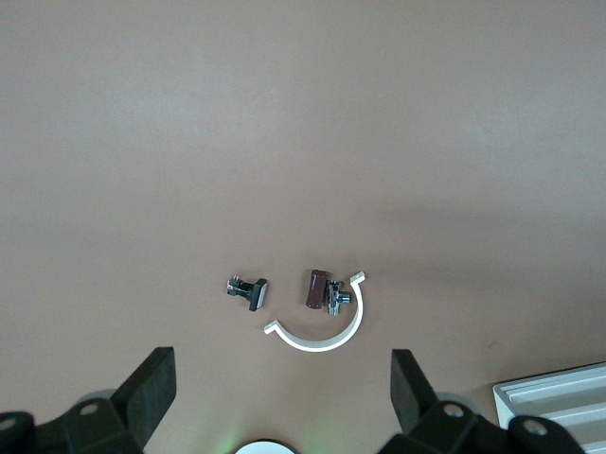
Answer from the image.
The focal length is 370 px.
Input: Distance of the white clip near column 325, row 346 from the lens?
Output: The depth is 64.2cm.
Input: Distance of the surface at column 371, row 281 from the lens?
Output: The depth is 63.1cm.
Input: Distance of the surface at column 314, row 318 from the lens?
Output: The depth is 64.8cm.
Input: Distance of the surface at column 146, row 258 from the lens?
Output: The depth is 63.3cm.
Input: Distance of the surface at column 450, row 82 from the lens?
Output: The depth is 56.0cm.
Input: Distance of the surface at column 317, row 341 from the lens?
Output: The depth is 65.6cm.
